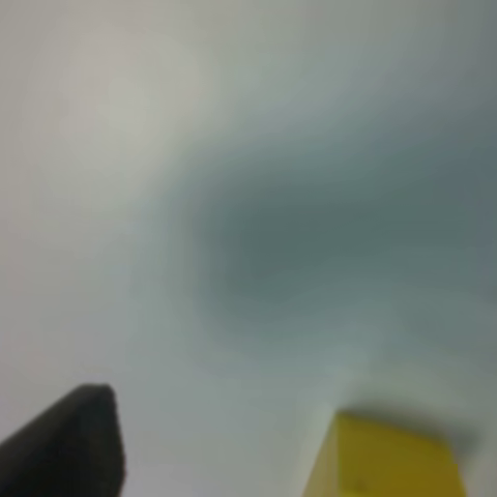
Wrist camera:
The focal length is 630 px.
Q: how much further forward from the gripper tips to the yellow cube
[centimeters] Tell me briefly.
A: 6 cm.
Q: Give the up/down error between the gripper's forward axis and the yellow cube, measured in the wrist camera view. [centimeters] Tell me briefly.
A: 6 cm down in the wrist view.
Q: Is the yellow cube sitting left or right of the fingertips? Tell me briefly.
A: From what I can see, right.
